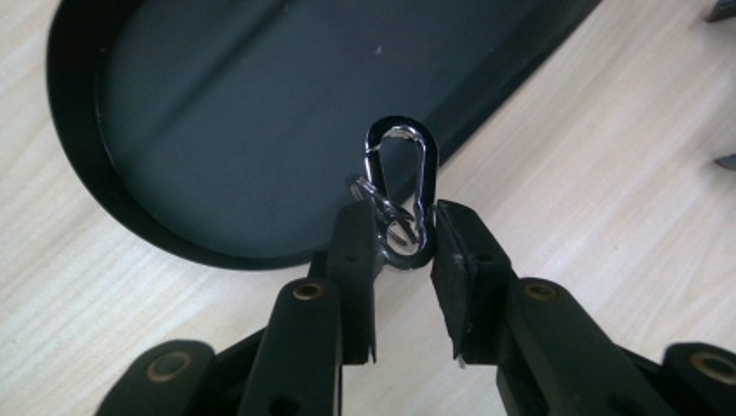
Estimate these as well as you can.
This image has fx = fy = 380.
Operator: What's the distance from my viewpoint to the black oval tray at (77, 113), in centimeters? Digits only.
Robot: 15.4
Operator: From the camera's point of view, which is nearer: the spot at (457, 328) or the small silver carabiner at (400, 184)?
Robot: spot at (457, 328)
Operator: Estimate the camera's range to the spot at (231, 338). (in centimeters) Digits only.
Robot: 17.8
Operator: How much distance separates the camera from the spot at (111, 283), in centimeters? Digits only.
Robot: 17.0
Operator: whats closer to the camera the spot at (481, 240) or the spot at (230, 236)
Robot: spot at (481, 240)
